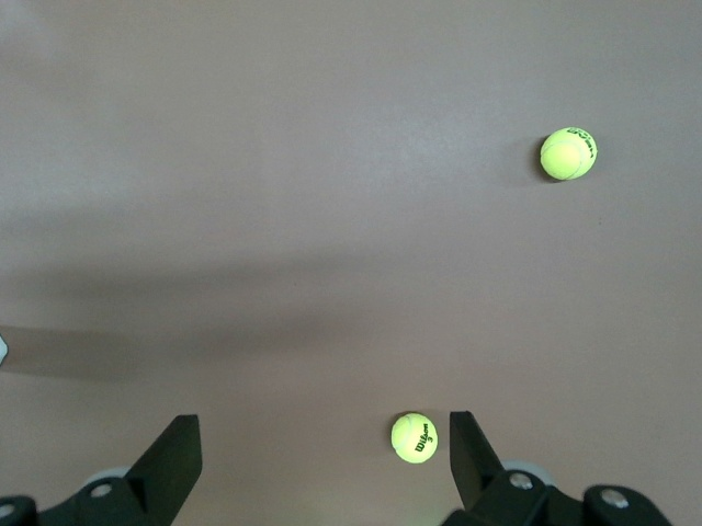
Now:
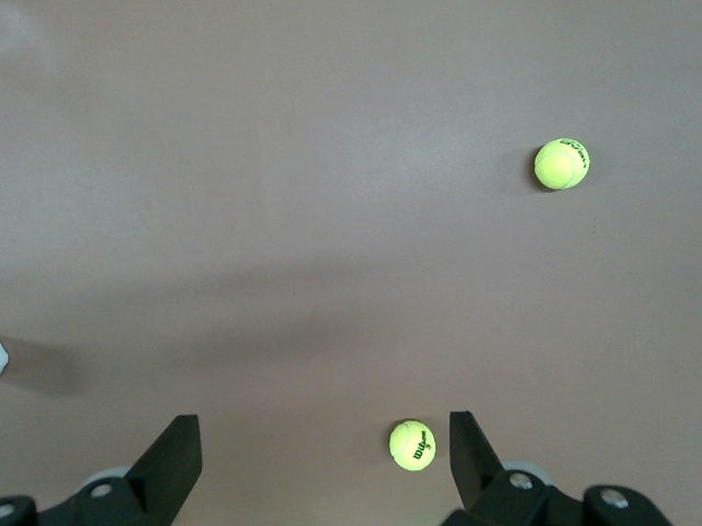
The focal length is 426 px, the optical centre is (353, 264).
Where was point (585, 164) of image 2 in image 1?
[592, 154]
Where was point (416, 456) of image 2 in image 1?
[418, 449]
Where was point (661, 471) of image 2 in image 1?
[665, 465]
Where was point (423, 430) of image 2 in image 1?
[425, 422]
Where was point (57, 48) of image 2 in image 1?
[53, 34]
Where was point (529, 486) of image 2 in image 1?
on the gripper
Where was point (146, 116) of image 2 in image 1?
[145, 104]
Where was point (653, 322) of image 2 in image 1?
[659, 315]
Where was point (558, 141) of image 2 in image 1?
[565, 131]
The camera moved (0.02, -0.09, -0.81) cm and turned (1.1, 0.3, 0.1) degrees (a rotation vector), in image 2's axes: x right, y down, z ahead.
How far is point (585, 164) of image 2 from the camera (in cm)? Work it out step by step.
Match in image 1: (592, 154)
Lens distortion: small
Corrected for the turn = (592, 154) rotated by (-1.1, -0.3, -0.1) degrees = (588, 163)
Shift in x = 588 - 585 = 3 px, too small to triangulate
Depth by eye ≈ 54.0 cm
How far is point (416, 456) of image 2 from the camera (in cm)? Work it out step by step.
Match in image 1: (418, 449)
Lens distortion: small
Corrected for the turn = (418, 449) rotated by (-1.1, -0.3, -0.1) degrees = (417, 459)
Shift in y = 459 - 456 = 3 px, too small to triangulate
Depth by eye ≈ 60.0 cm
